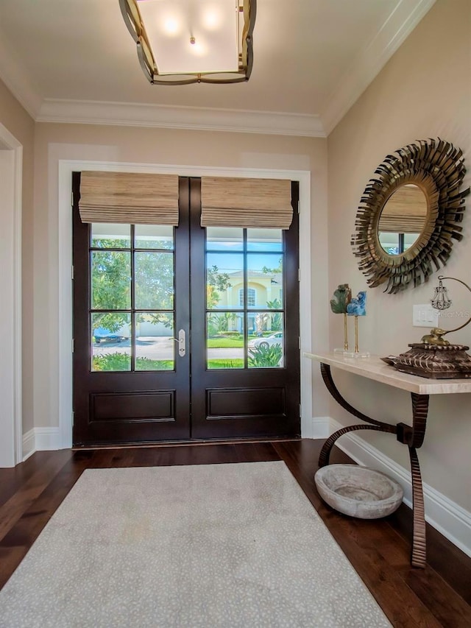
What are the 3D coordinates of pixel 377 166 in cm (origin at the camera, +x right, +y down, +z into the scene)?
(97, -101, 222)

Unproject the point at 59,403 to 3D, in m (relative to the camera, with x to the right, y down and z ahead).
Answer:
(-1.48, 0.76, 2.73)

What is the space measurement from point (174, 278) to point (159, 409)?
3.78 ft

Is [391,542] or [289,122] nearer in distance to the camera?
[391,542]

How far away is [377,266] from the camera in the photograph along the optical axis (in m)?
2.18

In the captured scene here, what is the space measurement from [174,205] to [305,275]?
1.30 meters

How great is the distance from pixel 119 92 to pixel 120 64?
30 centimetres

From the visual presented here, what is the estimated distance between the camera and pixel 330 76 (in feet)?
7.93

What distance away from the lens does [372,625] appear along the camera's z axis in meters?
1.14

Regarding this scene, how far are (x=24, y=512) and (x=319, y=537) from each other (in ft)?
5.27

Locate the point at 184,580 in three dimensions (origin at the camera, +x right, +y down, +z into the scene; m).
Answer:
(-0.21, 1.09, 1.33)

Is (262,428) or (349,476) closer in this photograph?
(349,476)

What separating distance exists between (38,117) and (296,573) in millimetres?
3569

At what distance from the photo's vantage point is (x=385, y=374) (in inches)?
57.6

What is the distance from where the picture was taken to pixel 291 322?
2.95m

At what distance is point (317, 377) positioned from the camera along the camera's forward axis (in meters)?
2.95

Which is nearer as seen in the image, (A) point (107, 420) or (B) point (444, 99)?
(B) point (444, 99)

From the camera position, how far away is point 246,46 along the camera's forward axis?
5.40ft

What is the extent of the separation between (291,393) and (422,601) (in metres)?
1.77

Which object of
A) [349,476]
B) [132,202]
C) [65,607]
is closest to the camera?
[65,607]

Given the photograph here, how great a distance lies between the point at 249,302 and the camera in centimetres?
293

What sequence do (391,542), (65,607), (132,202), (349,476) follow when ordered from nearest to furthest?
(65,607)
(391,542)
(349,476)
(132,202)

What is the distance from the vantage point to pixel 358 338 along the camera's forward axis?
248cm
